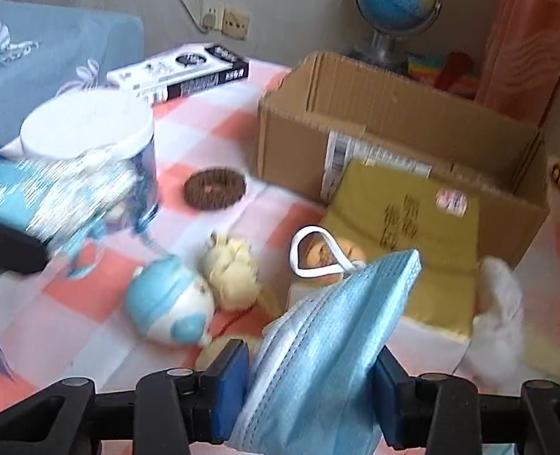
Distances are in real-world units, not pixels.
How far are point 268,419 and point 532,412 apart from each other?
71 mm

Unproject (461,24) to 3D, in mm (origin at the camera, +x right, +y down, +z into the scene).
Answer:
(489, -562, 1174)

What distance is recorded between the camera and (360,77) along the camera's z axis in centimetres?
44.0

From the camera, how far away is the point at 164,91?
18.97 inches

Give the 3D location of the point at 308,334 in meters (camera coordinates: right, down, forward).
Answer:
(0.008, 0.030, 0.135)

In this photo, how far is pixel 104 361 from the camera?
0.834 feet

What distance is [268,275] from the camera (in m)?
0.320

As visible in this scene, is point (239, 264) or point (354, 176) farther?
point (354, 176)

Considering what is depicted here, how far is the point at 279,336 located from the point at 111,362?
0.157 metres

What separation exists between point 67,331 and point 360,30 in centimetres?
125.2

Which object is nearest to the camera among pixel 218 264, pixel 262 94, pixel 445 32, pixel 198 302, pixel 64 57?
pixel 198 302

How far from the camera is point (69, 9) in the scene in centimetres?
92.7

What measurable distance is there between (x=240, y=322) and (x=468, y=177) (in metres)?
0.269

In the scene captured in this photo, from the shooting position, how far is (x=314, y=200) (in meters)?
0.385

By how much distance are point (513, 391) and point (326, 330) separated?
196 millimetres

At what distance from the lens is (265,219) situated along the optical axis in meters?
0.362

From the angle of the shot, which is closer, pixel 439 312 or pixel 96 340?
pixel 439 312

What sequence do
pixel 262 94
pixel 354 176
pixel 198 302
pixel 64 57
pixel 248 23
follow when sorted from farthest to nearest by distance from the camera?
pixel 248 23
pixel 64 57
pixel 262 94
pixel 354 176
pixel 198 302

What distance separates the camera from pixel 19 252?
14.4 centimetres

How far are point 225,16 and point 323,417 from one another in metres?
1.495

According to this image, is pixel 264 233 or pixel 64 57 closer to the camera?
pixel 264 233

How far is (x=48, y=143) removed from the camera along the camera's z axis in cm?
29.4

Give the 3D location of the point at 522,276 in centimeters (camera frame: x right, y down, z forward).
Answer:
(19.0, 3.8, 34.4)
